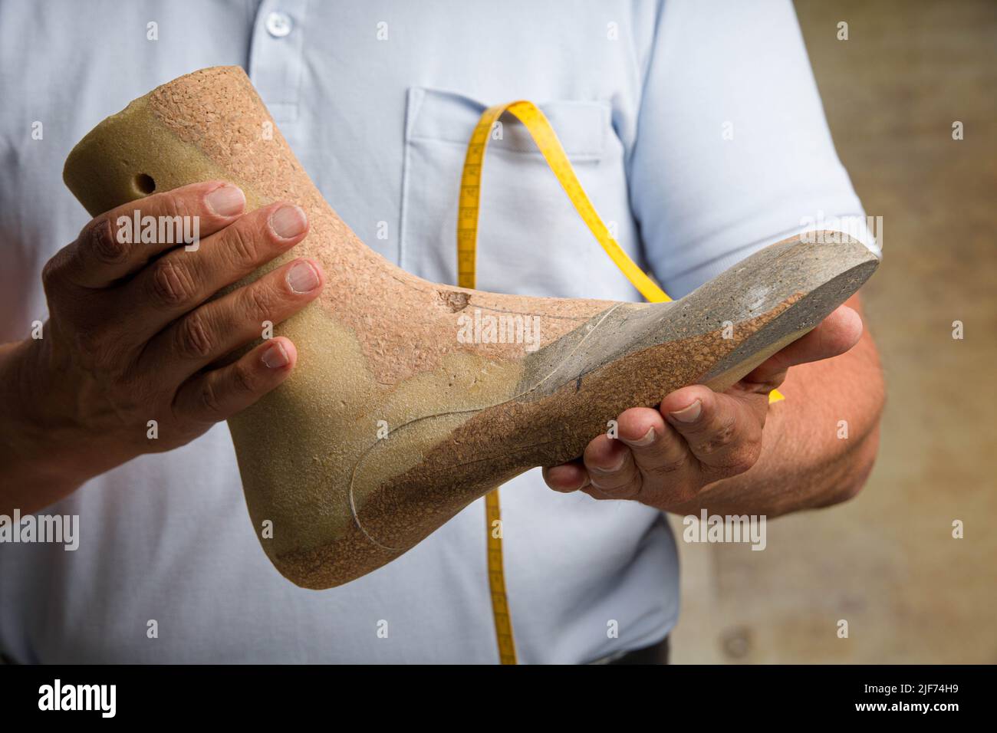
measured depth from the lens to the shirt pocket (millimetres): 717
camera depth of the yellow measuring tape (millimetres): 707
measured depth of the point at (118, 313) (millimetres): 583
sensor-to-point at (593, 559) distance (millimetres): 729
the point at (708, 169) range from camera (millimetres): 708
